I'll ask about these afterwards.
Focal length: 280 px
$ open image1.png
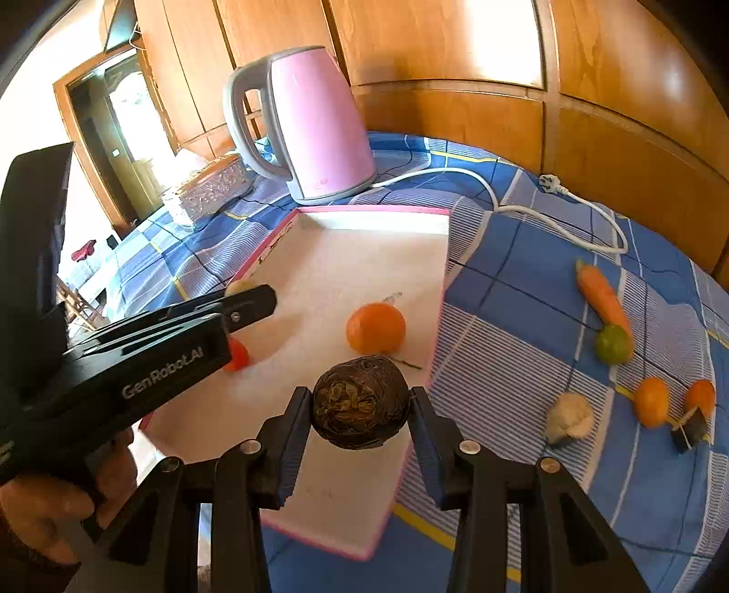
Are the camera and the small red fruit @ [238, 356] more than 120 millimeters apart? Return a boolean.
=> True
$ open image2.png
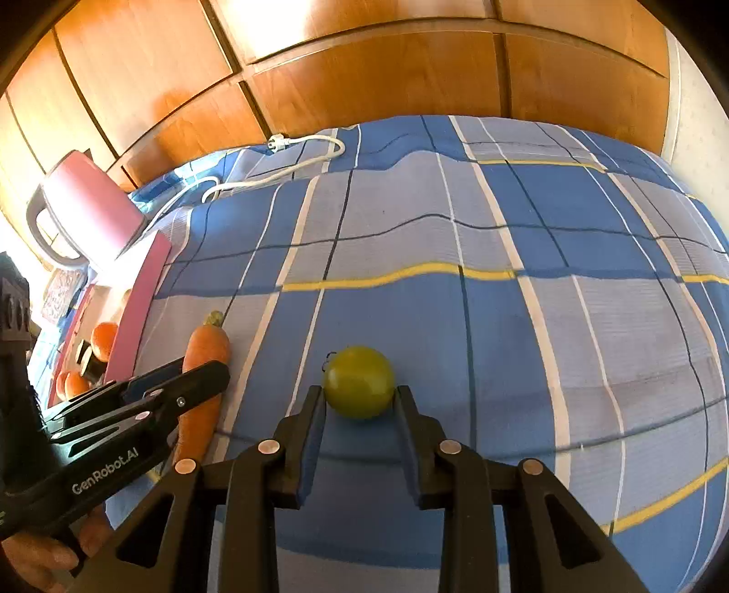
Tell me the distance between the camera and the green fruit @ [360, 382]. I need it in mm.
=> 112 millimeters.
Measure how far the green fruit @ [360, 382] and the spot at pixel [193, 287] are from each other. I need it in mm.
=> 209 millimeters.
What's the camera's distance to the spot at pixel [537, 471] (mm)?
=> 61 millimeters.
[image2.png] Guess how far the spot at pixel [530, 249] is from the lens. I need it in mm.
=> 162 millimeters.
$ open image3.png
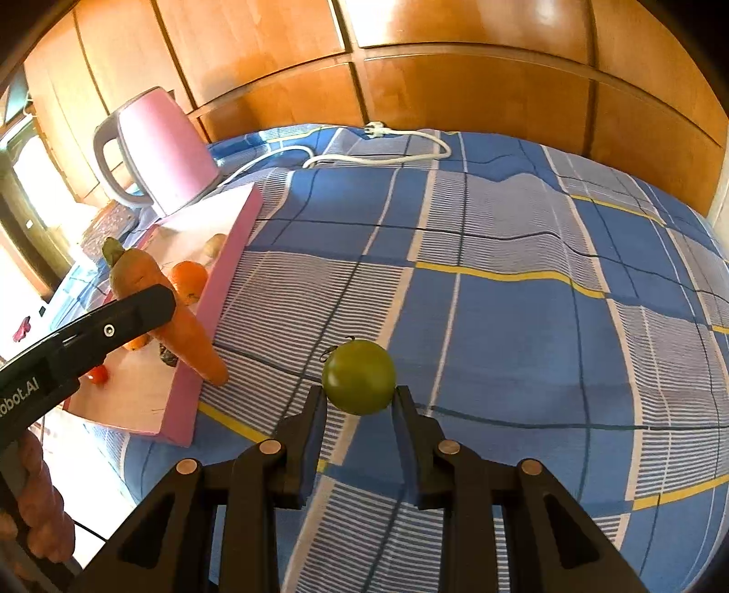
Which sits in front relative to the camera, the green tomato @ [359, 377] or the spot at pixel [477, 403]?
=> The green tomato @ [359, 377].
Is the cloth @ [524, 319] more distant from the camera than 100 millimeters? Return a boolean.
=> True
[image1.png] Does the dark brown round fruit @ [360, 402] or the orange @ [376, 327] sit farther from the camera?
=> The orange.
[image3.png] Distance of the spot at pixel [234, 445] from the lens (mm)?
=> 146 millimeters.
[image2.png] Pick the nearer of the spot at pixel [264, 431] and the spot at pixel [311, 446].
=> The spot at pixel [311, 446].
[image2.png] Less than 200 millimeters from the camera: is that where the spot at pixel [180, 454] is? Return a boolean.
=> True
